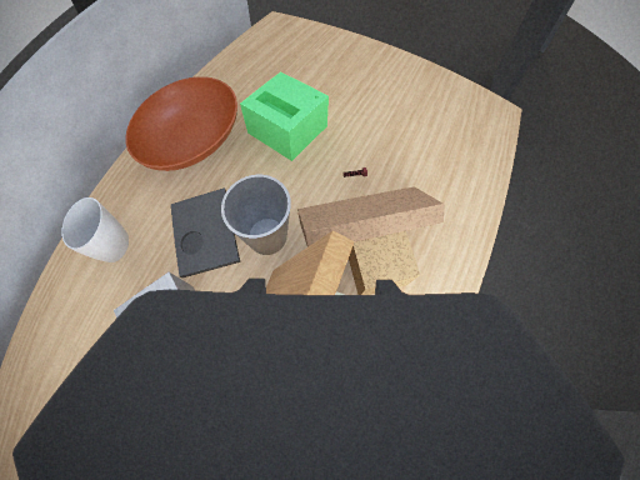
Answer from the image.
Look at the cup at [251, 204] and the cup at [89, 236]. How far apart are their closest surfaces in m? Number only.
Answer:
0.16
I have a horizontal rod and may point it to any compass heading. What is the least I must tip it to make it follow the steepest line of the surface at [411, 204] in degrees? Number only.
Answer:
44
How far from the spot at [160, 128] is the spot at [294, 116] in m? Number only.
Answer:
0.24
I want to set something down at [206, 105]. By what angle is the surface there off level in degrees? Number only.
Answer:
34
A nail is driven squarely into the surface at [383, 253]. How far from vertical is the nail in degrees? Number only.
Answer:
0
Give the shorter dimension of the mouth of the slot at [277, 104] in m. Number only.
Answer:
0.02
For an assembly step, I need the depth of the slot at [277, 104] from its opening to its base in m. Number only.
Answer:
0.02
